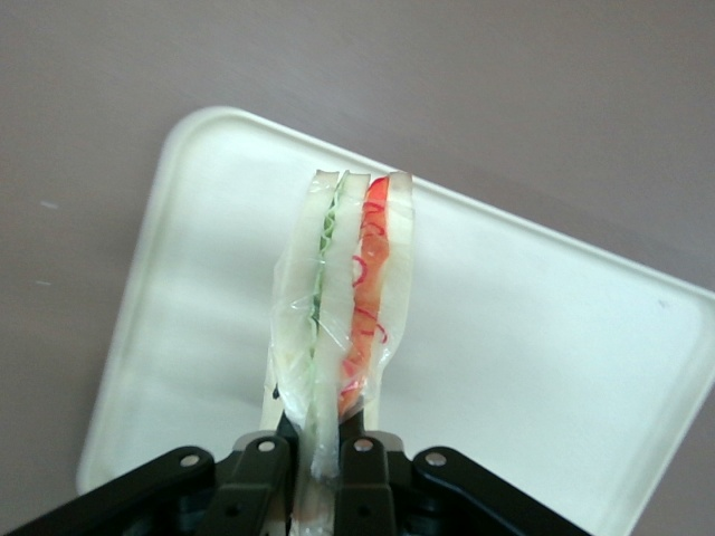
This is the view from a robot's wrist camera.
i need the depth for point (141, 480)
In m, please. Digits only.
0.101
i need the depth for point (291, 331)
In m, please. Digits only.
0.143
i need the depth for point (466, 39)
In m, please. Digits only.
0.241
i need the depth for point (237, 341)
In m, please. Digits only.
0.262
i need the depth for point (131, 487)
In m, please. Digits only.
0.099
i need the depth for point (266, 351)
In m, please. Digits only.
0.265
